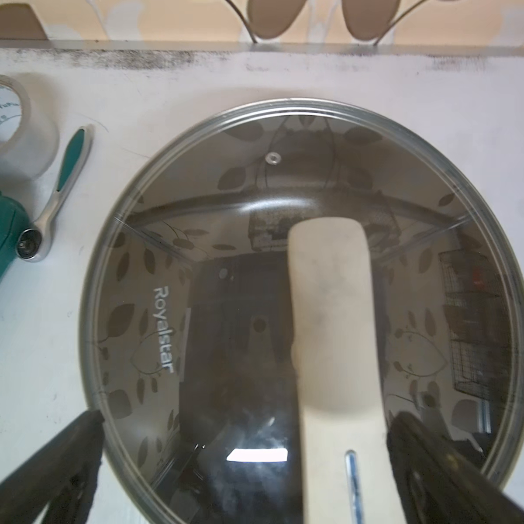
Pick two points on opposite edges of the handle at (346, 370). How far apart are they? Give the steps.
True span: about 4.0 cm
Edge pixels: (296, 374), (378, 368)
Span in pixels = sqrt((378 - 296)^2 + (374 - 368)^2) = 82 px
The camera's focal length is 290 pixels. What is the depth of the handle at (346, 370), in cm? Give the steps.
Depth = focal length * true span / span in pixels = 290 * 4.0 / 82 = 14.1 cm
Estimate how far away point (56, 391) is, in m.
0.28
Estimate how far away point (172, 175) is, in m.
0.23
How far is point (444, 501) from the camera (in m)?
0.07
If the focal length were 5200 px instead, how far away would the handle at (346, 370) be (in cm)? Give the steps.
Depth = focal length * true span / span in pixels = 5200 * 4.0 / 82 = 253.7 cm
